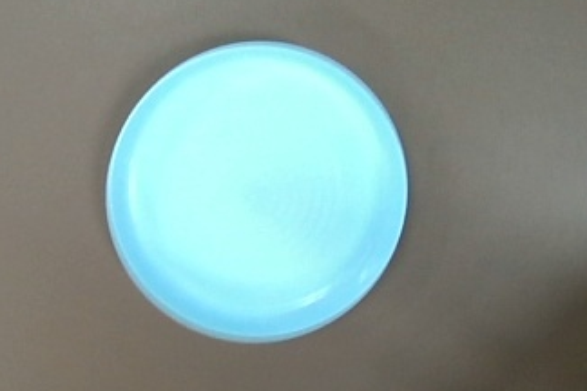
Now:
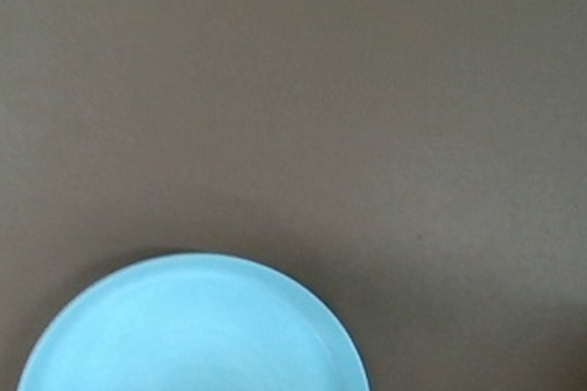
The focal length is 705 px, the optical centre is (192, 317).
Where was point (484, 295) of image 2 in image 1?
[533, 189]
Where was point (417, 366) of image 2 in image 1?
[451, 226]
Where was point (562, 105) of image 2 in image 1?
out of view
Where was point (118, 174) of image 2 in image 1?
out of view
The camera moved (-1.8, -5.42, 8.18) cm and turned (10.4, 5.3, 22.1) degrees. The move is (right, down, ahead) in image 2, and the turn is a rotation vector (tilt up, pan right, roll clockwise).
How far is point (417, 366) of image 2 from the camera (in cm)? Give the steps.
Match in image 1: (451, 226)
Lens distortion: small
Without the rotation = (451, 226) rotated by (-10.4, -5.3, -22.1) degrees = (350, 278)
Shift in y = 278 - 366 = -88 px
Pixels from centre = 278 - 317 = -39 px
Depth = (focal length * move down - pixels from centre * move ahead) / shift = (705 * (-5.42) - (-39) * 8.18) / (-88) = (-3821.1 - (-319.02)) / (-88) = -3502.08 / (-88) = 39.8 cm
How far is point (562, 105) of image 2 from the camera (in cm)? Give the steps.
Match in image 1: out of view, so can't triangulate
Depth: about 37.0 cm
